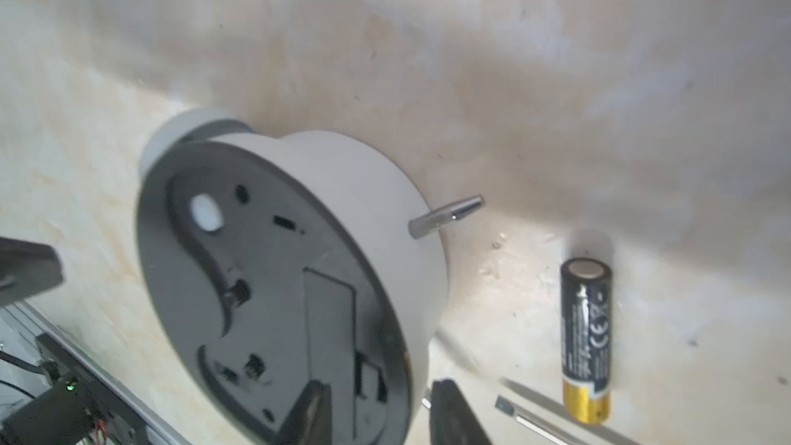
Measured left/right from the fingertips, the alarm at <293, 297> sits 2.5 cm left.
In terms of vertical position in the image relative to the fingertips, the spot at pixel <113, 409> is further down.
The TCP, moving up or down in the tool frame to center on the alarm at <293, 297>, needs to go 1.1 cm up.
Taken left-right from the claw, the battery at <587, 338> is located 6.2 cm right.
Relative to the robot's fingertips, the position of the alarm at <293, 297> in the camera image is higher.
